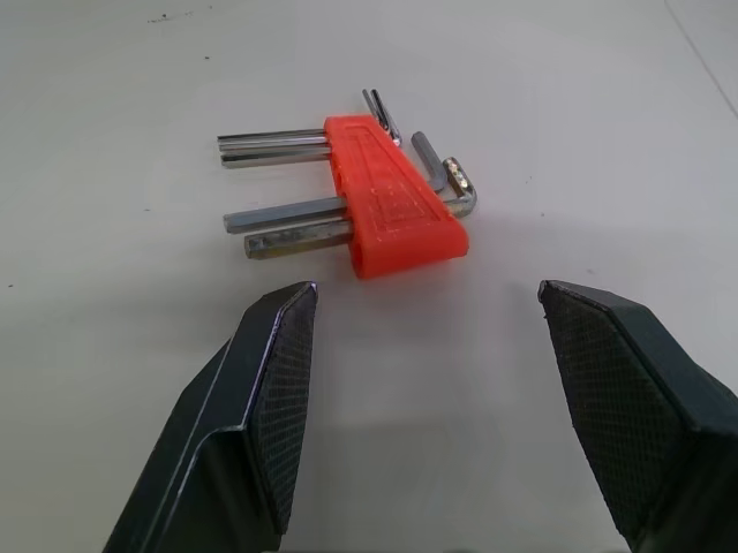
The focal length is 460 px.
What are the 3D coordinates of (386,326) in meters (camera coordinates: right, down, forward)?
(0.006, 0.012, 0.109)

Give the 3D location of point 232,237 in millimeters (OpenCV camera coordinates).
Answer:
(-32, -10, 111)

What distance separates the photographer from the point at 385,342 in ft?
0.351

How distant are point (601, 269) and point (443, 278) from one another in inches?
1.80

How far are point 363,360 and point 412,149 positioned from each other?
0.070m

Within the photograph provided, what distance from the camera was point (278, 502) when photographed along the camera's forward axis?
6.7 centimetres

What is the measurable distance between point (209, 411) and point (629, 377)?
6.1 centimetres

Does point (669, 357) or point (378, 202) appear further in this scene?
point (378, 202)

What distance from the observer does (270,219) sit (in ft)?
0.368

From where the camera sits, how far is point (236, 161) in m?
0.121

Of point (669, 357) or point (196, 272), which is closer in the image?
point (669, 357)

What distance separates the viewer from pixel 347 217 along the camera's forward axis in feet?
0.374

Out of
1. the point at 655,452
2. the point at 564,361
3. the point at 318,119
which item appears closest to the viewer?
the point at 655,452

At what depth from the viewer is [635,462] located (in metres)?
0.066

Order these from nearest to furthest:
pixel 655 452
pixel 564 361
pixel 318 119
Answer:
pixel 655 452
pixel 564 361
pixel 318 119

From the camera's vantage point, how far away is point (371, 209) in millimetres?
108

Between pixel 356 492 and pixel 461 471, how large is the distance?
2.4 cm

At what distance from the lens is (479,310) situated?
117 millimetres

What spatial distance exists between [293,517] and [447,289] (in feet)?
0.213

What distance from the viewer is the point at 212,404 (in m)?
0.061

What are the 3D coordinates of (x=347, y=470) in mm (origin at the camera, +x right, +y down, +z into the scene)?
(-3, 39, 91)

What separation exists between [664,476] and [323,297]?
0.073 metres

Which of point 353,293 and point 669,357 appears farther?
point 353,293
